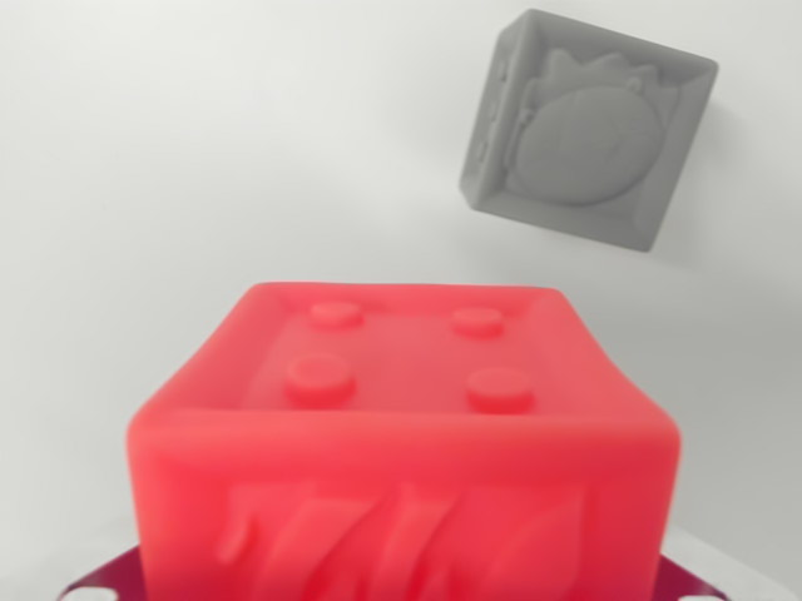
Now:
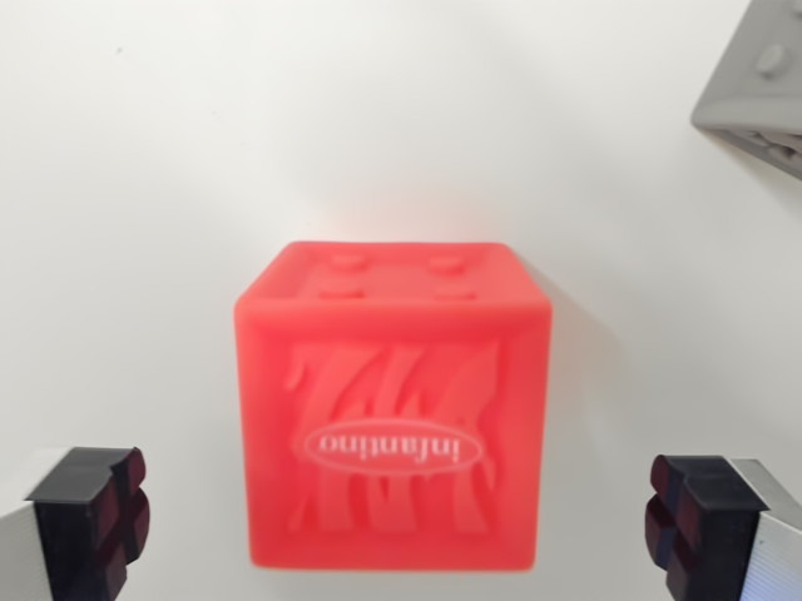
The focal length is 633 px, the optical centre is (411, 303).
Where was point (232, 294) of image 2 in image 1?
[197, 346]
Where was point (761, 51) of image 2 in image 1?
[476, 146]
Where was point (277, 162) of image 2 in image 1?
[208, 259]
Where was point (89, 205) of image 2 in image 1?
[99, 307]
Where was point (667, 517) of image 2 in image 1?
on the gripper
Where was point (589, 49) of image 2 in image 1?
[384, 156]
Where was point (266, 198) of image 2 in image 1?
[206, 282]
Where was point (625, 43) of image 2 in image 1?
[405, 148]
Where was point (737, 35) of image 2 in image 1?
[473, 131]
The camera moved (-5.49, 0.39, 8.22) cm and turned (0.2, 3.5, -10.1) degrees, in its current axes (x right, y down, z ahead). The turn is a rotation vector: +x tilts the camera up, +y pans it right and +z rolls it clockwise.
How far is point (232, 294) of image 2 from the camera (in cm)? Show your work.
Match in image 1: (197, 346)
Lens distortion: small
With the camera's turn undone = (197, 346) rotated by (-0.2, -3.5, 10.1) degrees = (149, 307)
Parallax in x = 149 - 232 = -83 px
Pixels from centre = 149 - 411 = -262 px
Depth = (focal length * move right - pixels from centre * move ahead) / parallax = (633 * (-5.49) - (-262) * 8.22) / (-83) = (-3475.17 - (-2153.64)) / (-83) = -1321.53 / (-83) = 15.9 cm
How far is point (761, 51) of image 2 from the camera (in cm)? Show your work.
Match in image 1: (476, 146)
Lens distortion: small
With the camera's turn undone = (476, 146) rotated by (-0.2, -3.5, 10.1) degrees = (463, 160)
Parallax in x = 463 - 761 = -298 px
Pixels from centre = 463 - 411 = 52 px
Depth = (focal length * move right - pixels from centre * move ahead) / parallax = (633 * (-5.49) - 52 * 8.22) / (-298) = (-3475.17 - 427.44) / (-298) = -3902.61 / (-298) = 13.1 cm
